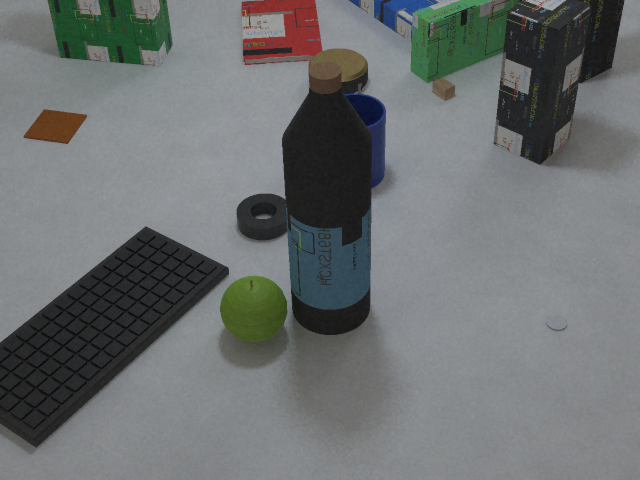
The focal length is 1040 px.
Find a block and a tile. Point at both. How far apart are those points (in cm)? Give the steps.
Block: at (443, 89), depth ≈ 145.3 cm
Tile: at (55, 126), depth ≈ 143.4 cm
Gap across the image ≈ 54.1 cm
Depth gap = 145.3 - 143.4 = 1.9 cm
Straight-line distance = √(gap across the image² + depth gap²) = √(54.1² + 1.9²) = 54.1 cm
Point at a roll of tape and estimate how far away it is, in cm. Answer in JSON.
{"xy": [262, 225], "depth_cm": 124.5}
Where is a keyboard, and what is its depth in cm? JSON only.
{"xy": [97, 330], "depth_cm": 113.0}
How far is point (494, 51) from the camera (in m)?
1.540
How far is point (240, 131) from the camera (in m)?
1.420
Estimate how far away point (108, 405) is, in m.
1.070
